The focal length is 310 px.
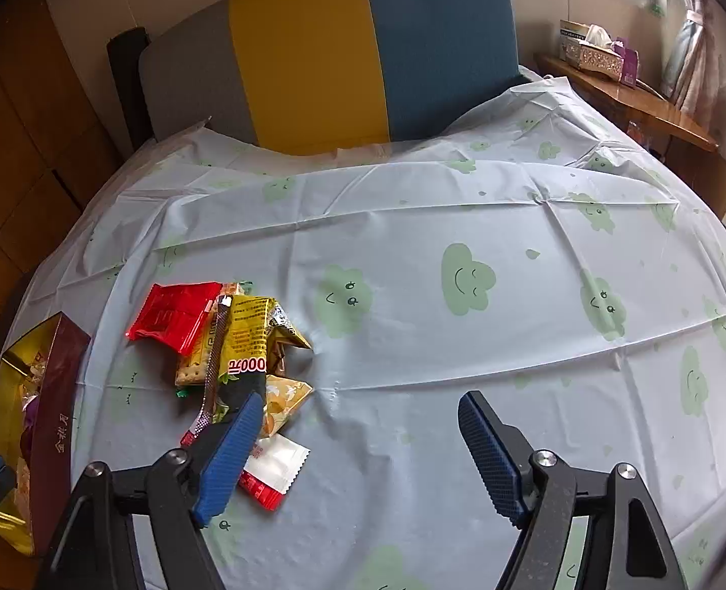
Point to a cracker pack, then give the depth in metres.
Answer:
[195, 358], 0.203 metres

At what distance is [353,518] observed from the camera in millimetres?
147

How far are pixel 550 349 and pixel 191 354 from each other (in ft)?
0.864

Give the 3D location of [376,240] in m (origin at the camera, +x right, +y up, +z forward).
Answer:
(0.012, 0.048, 0.271)

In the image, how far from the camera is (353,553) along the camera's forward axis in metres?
0.133

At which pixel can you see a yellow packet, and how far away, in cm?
(251, 338), 18.9 cm

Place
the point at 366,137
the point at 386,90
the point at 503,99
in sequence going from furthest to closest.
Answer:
the point at 366,137
the point at 386,90
the point at 503,99

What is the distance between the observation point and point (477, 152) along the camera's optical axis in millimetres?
530

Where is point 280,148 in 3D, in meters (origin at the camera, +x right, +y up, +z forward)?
(-0.235, 0.423, 0.803)

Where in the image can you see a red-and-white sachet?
[273, 467]

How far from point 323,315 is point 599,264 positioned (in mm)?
249

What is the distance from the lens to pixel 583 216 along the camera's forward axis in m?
0.258

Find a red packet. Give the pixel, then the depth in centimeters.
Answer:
(172, 315), 21.6 centimeters

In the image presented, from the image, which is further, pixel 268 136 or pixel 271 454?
pixel 268 136

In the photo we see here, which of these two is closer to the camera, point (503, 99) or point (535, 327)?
point (535, 327)

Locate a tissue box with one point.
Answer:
(594, 52)

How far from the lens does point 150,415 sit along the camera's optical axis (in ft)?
0.645

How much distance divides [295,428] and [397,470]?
0.233ft

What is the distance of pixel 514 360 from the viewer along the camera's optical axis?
0.192 m

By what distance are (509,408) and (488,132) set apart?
24.97 inches

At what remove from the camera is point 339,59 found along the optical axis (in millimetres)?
622

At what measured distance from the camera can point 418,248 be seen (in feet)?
0.851
